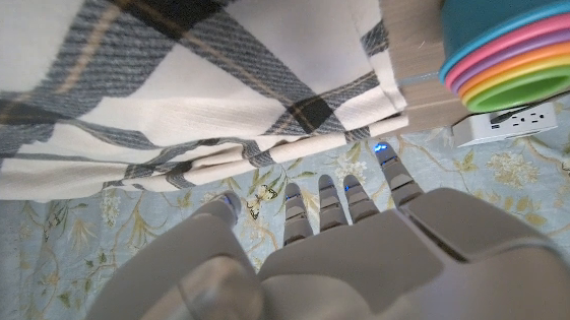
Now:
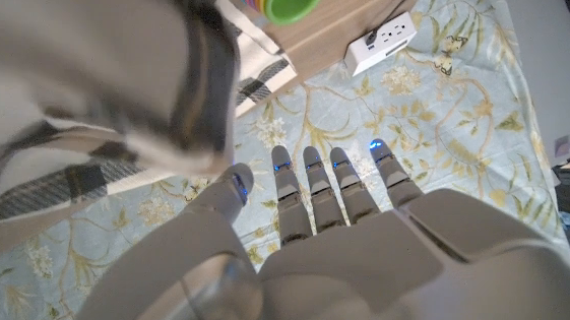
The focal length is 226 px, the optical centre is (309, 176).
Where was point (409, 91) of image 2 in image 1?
[520, 185]
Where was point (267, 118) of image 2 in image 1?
[350, 157]
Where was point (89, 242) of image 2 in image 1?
[153, 209]
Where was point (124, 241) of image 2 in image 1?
[180, 221]
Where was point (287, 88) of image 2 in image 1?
[381, 136]
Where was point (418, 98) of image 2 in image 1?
[529, 195]
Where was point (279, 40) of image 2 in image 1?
[409, 98]
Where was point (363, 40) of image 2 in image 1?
[488, 116]
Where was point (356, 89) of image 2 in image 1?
[456, 162]
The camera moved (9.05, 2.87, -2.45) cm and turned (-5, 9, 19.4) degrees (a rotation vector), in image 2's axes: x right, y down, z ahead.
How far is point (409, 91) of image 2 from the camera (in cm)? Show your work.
Same point in image 1: (520, 185)
Lens distortion: small, but non-square pixels can throw off triangulation
Depth by eye ≈ 54.6 cm
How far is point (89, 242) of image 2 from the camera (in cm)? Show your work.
Same point in image 1: (153, 209)
Lens distortion: small, but non-square pixels can throw off triangulation
Depth by eye ≈ 58.4 cm
